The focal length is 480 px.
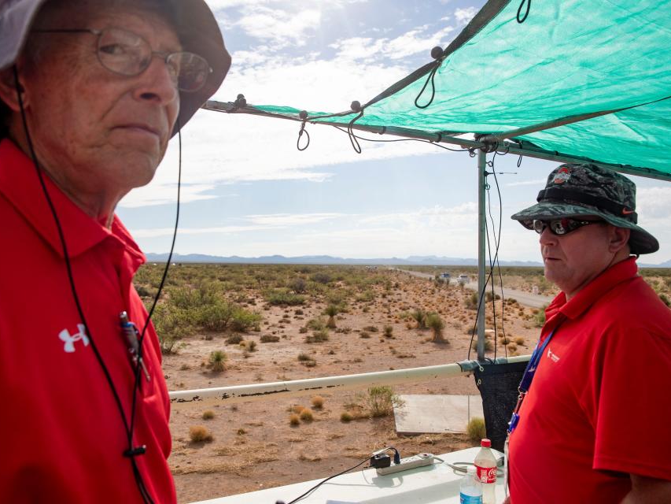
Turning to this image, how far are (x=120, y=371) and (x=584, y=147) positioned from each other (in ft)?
14.9

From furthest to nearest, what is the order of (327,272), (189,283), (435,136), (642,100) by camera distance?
(327,272), (189,283), (435,136), (642,100)

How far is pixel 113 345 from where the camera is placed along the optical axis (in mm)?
1046

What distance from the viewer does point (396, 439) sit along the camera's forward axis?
8282 mm

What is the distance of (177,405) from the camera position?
2.74 metres

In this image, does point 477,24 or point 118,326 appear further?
point 477,24

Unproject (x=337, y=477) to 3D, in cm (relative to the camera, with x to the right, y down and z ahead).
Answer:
(1, 142, 306)

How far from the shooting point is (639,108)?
3.27 m

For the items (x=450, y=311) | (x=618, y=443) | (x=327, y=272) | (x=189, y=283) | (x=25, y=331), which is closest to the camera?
(x=25, y=331)

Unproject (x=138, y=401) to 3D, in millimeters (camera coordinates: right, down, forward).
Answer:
(-438, 331, 1069)

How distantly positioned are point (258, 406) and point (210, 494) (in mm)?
4374

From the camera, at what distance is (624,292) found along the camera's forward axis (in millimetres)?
1778

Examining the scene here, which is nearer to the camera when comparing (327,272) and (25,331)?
(25,331)

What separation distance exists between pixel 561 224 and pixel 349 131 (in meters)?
1.74

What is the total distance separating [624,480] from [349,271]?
244 ft

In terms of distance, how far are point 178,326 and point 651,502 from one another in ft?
62.7

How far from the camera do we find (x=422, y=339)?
1826 centimetres

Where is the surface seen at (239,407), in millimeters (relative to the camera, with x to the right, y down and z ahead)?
(-2097, 3394, 10554)

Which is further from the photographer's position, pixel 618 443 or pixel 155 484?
pixel 618 443

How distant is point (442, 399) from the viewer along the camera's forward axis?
10490 mm

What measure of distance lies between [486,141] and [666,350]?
2.77 m

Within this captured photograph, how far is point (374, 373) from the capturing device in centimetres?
337

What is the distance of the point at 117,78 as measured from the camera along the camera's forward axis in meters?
1.07
